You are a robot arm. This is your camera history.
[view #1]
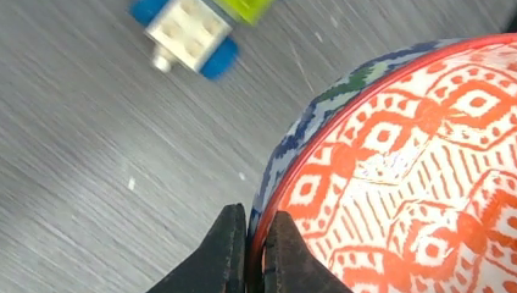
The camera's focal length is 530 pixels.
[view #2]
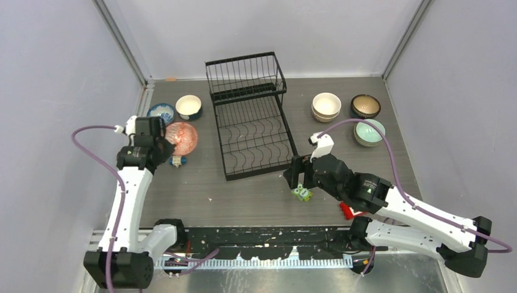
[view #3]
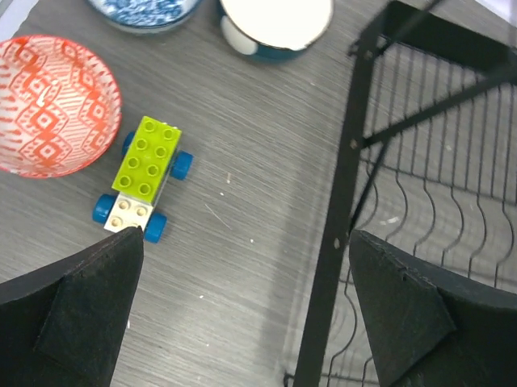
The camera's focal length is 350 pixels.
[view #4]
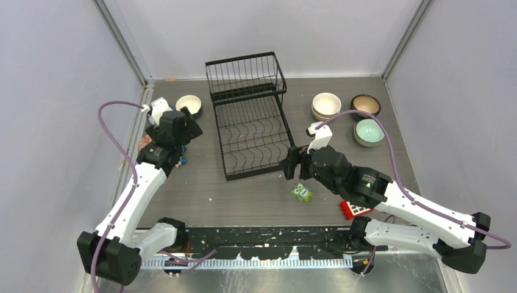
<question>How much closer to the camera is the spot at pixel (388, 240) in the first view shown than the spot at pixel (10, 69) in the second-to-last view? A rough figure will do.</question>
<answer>12cm</answer>
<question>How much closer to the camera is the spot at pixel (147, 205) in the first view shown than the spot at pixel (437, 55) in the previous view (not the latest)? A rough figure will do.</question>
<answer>9cm</answer>
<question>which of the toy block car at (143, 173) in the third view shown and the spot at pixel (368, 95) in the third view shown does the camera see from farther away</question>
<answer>The spot at pixel (368, 95) in the third view shown</answer>
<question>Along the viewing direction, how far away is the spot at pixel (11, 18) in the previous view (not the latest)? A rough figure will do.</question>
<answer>33cm</answer>
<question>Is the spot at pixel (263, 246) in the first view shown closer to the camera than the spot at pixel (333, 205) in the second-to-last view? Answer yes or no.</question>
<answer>Yes</answer>
